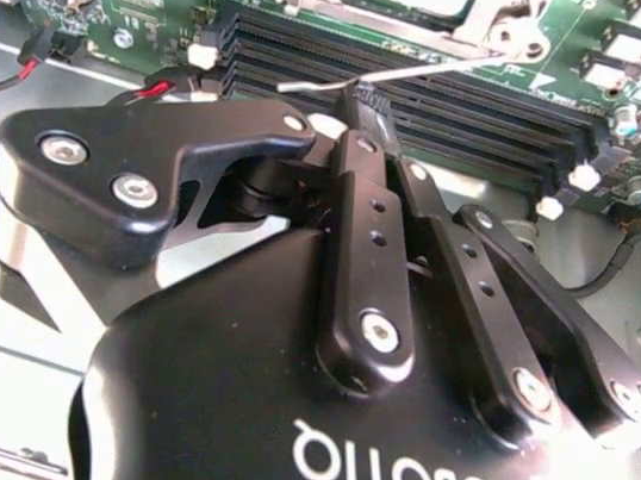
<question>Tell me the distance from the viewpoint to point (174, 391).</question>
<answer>61 millimetres</answer>
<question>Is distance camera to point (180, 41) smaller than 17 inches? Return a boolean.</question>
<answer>true</answer>
